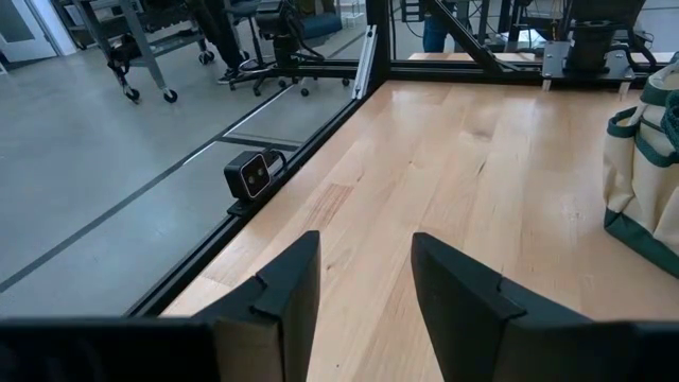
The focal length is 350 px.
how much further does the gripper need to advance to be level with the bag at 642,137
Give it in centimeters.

~18 cm

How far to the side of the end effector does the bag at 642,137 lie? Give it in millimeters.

239 mm right

